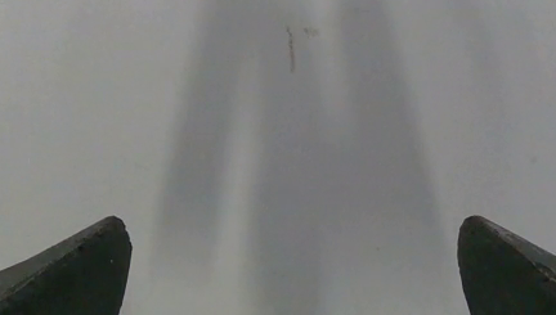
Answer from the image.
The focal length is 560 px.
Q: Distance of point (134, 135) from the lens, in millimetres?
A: Approximately 245mm.
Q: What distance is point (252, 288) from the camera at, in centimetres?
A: Somewhere near 21.1cm.
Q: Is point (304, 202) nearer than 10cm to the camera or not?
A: nope
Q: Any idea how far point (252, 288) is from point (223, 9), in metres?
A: Estimated: 0.140m.
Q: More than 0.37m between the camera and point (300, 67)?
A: nope
